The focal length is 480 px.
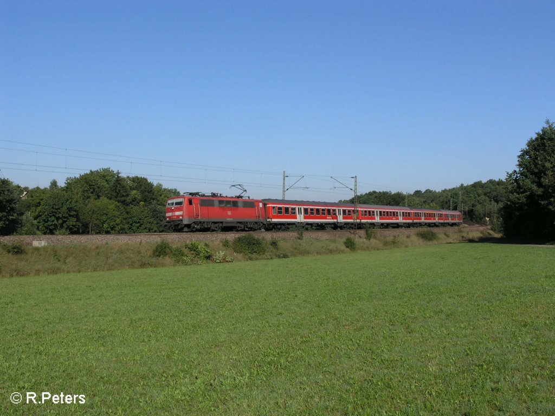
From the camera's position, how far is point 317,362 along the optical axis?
8547 millimetres

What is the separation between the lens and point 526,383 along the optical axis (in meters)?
6.98

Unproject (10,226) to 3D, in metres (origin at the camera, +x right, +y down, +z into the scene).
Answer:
(-34.50, 2.42, 61.53)

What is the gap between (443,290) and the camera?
58.0 feet

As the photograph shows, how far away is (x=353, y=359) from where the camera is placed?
8.60 meters

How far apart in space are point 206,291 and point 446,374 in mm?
13234

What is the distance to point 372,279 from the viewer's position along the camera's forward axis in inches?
893

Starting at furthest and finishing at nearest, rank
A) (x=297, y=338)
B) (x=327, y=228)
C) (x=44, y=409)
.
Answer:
(x=327, y=228), (x=297, y=338), (x=44, y=409)

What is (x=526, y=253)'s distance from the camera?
3769cm

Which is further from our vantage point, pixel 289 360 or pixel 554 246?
pixel 554 246

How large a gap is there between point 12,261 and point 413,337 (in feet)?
83.0

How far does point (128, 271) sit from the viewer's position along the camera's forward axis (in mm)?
29562

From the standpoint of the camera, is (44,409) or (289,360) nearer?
(44,409)

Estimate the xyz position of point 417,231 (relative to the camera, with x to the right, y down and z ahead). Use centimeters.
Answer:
(1891, 312, 6450)

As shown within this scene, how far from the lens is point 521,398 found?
256 inches

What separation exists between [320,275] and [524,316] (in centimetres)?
1414

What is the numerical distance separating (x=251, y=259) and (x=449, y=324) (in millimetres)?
28133

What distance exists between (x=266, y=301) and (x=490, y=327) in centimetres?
752

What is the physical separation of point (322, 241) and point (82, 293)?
1231 inches

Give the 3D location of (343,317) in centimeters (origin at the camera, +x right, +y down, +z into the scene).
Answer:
(177, 294, 1277)

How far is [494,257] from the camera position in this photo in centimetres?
3562

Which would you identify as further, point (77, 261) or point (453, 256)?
point (453, 256)

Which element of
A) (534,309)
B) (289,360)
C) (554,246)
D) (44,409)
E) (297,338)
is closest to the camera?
(44,409)
